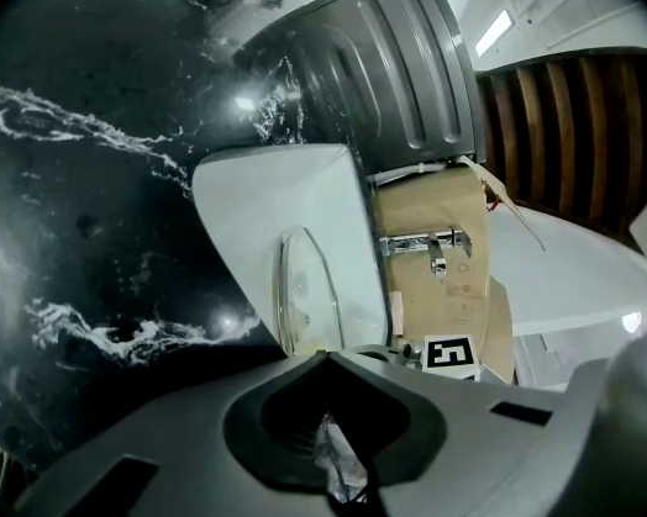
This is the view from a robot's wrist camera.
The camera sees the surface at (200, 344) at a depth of 5.1 centimetres.
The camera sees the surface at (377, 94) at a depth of 37.0 centimetres.
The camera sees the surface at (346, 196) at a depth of 33.9 centimetres.
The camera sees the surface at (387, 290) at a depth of 41.5 centimetres.
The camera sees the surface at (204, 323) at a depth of 5.4 centimetres.
